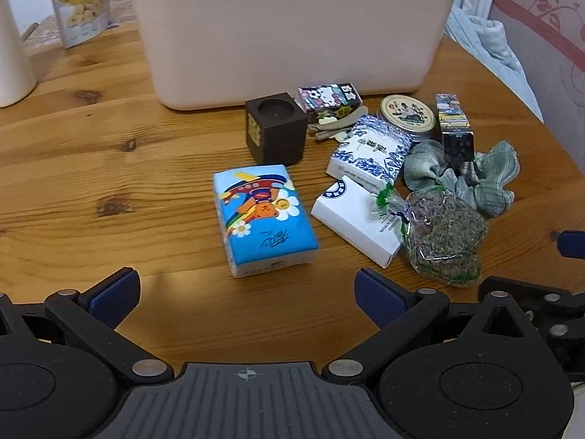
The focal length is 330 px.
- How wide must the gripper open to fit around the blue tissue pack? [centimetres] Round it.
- 5 centimetres.
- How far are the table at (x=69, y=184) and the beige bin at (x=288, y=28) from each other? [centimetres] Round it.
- 21 centimetres.
